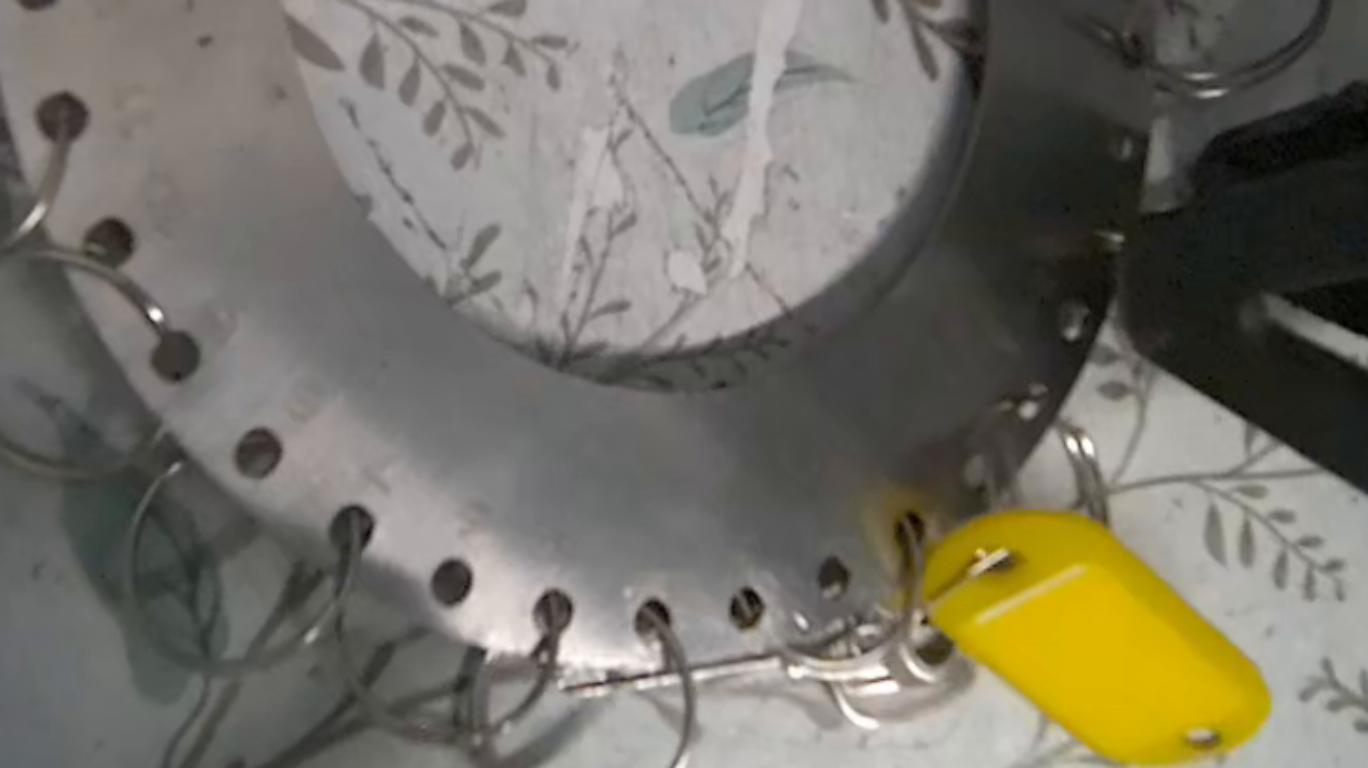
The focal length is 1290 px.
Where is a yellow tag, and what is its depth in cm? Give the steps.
Location: (1066, 618)
Endpoints: (961, 527), (1224, 752)
Span in pixels = sqrt((1224 - 961)**2 + (752 - 527)**2) = 346 px
True span ~ 4.1 cm
Depth = focal length * true span / span in pixels = 1290 * 4.1 / 346 = 15.3 cm
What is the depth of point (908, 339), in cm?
15.2
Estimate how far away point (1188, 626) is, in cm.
14.3
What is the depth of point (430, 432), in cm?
13.2
